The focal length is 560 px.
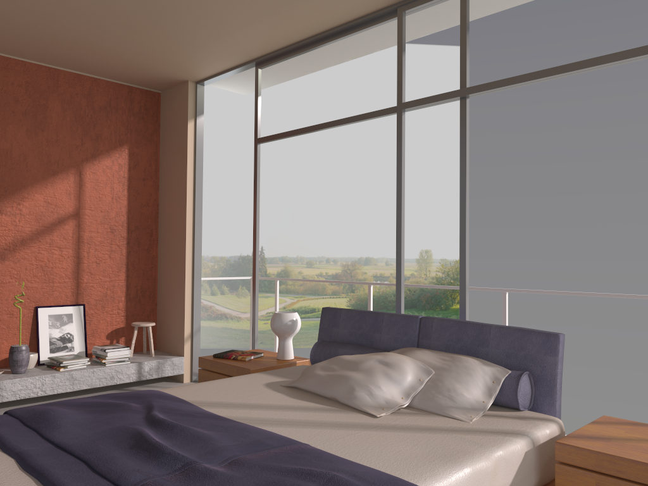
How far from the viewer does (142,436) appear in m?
2.09

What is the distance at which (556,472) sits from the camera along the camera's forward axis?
2.28 m

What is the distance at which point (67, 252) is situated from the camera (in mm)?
5555

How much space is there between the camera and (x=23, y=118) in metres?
5.29

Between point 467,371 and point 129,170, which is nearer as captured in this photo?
point 467,371

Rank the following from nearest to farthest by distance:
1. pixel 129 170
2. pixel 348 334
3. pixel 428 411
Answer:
pixel 428 411, pixel 348 334, pixel 129 170

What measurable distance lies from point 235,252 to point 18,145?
1746 centimetres

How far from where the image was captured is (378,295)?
912 inches

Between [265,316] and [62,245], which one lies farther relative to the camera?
[265,316]

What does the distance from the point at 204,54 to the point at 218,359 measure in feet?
9.18

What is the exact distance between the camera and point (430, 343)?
10.8 feet

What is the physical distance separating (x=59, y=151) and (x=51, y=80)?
693 mm

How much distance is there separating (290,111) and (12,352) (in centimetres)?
1929

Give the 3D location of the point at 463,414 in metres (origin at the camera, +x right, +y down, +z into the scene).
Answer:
(0.64, 0.79, 2.59)

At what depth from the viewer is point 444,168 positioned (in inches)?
929

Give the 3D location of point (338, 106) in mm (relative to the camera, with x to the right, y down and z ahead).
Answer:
(589, -5640, 23208)

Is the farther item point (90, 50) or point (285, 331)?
point (90, 50)

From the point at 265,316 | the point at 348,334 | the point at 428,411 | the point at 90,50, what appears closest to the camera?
the point at 428,411

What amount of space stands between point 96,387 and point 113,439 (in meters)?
3.33

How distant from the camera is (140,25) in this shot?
4508 millimetres

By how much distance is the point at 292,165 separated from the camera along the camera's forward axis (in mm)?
22966

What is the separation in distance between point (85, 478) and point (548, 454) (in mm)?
1872

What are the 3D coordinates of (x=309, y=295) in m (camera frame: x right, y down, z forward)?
(-0.58, 2.16, 22.89)
